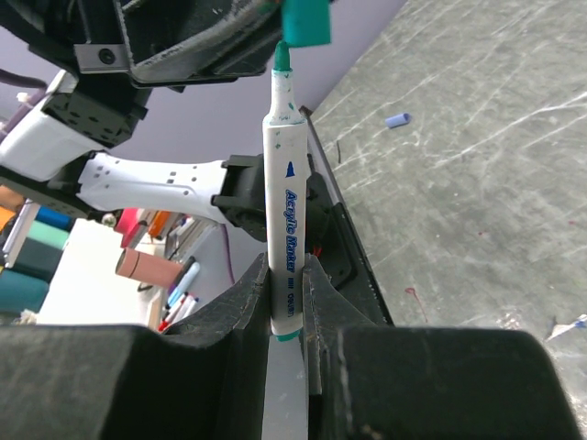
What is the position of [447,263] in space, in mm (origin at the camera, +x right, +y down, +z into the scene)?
(134, 41, 328)

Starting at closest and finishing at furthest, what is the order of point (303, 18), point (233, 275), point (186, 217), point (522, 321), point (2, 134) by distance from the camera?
point (303, 18) < point (522, 321) < point (2, 134) < point (233, 275) < point (186, 217)

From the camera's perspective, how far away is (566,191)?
0.895 feet

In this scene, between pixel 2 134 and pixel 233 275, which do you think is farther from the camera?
pixel 233 275

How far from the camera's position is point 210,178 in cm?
40.7

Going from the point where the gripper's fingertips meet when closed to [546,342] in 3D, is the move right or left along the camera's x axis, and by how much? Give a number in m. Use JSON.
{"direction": "right", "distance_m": 0.174}

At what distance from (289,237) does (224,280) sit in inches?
22.45

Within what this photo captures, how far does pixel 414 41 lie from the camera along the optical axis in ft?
1.63

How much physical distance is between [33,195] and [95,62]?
0.37 metres

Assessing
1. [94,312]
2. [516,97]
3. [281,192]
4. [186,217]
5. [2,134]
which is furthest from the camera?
[94,312]

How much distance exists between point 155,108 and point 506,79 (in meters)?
0.54

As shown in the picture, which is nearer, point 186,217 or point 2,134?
point 2,134

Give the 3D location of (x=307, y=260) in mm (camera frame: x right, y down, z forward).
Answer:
(3, 15, 131)

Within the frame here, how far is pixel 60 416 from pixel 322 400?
0.125ft

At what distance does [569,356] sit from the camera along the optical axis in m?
0.23

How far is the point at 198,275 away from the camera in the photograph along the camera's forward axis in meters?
0.76

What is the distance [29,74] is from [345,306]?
703 mm

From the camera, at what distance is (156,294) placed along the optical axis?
7.752 ft

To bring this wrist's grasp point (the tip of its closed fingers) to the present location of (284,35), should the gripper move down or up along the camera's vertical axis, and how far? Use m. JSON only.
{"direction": "up", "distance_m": 0.064}

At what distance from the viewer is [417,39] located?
49.4 centimetres

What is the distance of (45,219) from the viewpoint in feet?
8.37

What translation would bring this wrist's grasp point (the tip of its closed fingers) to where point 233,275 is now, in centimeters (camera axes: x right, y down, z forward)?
(-11.4, 8.4, 49.3)

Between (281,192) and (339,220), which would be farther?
(339,220)

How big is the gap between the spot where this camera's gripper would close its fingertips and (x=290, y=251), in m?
0.03

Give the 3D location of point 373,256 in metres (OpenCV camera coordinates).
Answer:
(0.082, 0.042, 0.402)

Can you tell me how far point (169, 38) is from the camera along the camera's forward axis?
13.6cm

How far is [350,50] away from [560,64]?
0.37m
